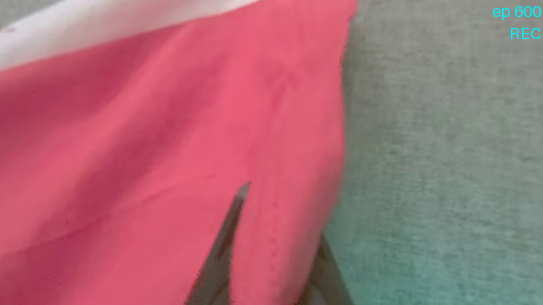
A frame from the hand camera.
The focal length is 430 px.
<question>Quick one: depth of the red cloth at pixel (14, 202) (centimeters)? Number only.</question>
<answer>11.9</answer>
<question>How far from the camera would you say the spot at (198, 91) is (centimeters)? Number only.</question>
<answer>13.0</answer>
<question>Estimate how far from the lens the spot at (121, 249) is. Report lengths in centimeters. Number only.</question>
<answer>11.1</answer>
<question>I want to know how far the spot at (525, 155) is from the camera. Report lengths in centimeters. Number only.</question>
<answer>11.4</answer>
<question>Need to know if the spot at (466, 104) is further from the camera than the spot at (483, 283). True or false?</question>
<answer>True</answer>
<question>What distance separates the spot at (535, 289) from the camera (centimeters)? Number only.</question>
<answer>10.0</answer>
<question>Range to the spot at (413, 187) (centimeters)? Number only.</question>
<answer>11.4</answer>
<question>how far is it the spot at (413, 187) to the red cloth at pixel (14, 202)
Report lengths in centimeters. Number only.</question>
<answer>11.2</answer>
